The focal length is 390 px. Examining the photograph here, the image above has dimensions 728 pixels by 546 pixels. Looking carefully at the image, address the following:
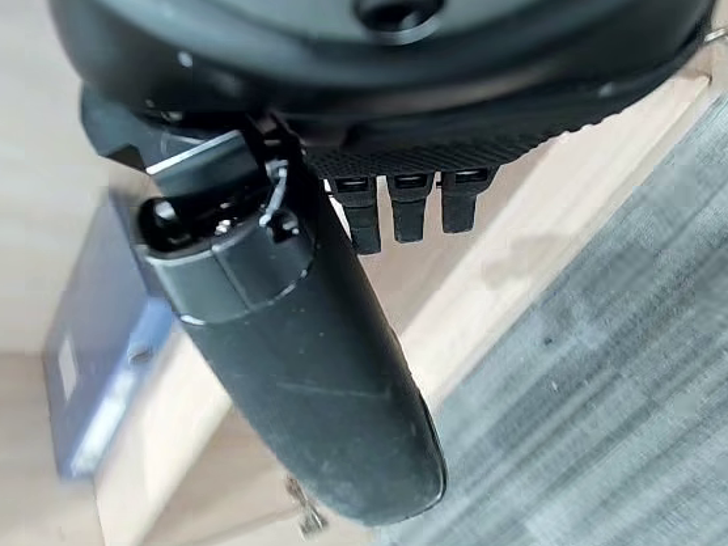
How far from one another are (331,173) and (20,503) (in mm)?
622

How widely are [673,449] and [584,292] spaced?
0.231 meters

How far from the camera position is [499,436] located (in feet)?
2.178

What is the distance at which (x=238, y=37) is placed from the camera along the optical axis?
0.042 m

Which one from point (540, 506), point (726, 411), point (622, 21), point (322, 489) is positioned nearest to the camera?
point (622, 21)

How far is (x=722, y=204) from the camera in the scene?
1.678ft

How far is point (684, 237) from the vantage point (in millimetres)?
534

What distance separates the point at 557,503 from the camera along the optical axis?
59.6cm

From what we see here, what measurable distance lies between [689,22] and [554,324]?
25.37 inches

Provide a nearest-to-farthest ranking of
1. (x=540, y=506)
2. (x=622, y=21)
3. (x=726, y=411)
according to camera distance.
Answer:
(x=622, y=21)
(x=726, y=411)
(x=540, y=506)

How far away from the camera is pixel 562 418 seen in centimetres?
60.5

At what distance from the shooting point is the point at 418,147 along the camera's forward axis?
6.6 cm

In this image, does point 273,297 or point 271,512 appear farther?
point 271,512

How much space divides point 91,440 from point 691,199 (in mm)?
837

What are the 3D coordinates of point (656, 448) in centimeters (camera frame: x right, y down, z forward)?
(39.0, 23.4, 52.2)

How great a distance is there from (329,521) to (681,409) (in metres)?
0.563

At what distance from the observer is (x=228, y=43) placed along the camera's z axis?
43 millimetres

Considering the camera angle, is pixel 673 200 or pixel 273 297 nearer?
pixel 273 297

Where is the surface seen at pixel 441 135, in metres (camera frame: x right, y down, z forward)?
(0.012, -0.021, 0.060)

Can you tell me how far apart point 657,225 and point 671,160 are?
0.093 m

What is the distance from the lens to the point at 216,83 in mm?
47

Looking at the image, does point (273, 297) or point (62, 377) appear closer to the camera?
point (273, 297)

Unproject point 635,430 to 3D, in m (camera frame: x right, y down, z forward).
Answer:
(0.374, 0.217, 0.541)
